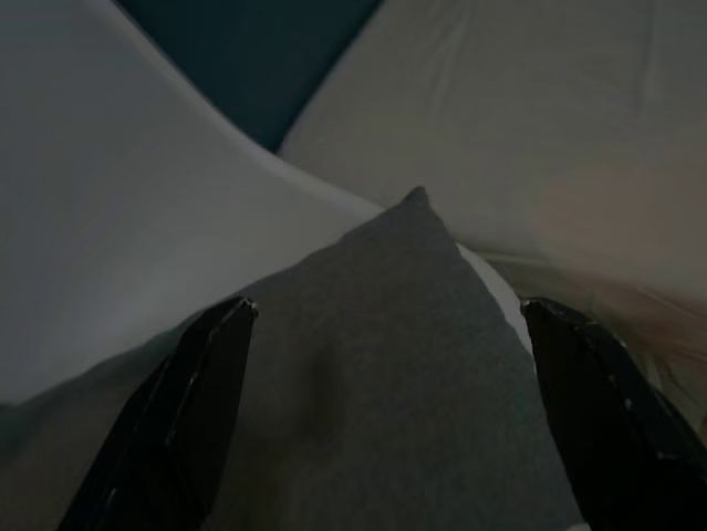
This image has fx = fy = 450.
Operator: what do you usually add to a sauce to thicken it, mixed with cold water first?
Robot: cornstarch
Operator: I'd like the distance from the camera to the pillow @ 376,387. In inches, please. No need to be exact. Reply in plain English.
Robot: The pillow @ 376,387 appears at a camera distance of 10 in.
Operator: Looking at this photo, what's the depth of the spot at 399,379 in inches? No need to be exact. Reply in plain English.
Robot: From where the picture was taken, the spot at 399,379 is about 10 in away.
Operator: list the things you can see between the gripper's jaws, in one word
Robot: fabric
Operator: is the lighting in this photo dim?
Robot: yes, the whole picture is quite dark.
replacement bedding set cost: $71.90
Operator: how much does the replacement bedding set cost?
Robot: $71.90
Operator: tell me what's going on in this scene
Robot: two black gripper fingers reach in from the bottom corners, with a grey cloth item that has a pointed corner between them. around it are smooth pale surfaces that look like fabric, and there's a dark teal patch at the top. it's all pretty dim.
